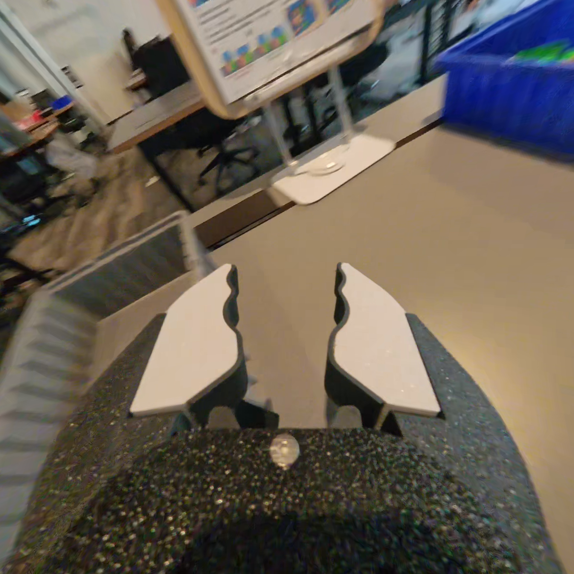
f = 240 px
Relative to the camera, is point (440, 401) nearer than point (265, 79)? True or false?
True.

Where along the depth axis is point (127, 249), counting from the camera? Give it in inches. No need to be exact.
15

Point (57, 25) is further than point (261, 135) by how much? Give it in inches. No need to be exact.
47

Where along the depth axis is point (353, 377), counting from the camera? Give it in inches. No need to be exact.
3

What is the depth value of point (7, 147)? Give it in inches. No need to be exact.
112

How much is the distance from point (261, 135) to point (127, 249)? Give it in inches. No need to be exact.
115

